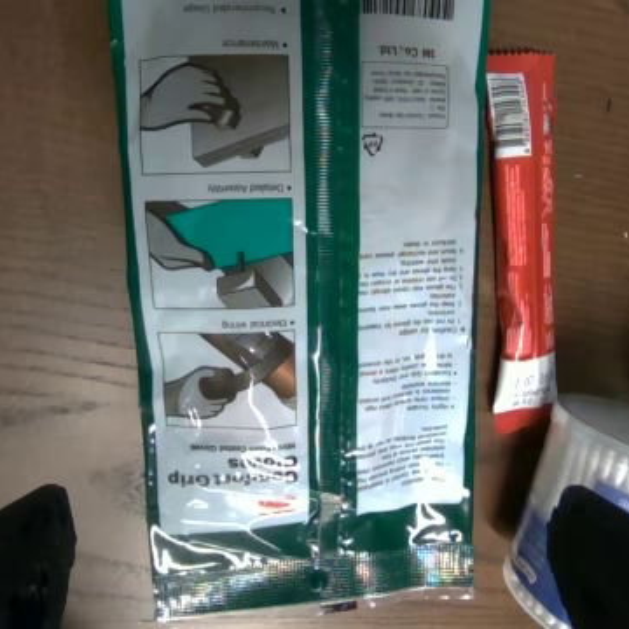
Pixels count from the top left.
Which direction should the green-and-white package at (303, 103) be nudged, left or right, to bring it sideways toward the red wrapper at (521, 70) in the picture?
right
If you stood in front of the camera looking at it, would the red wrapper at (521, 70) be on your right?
no
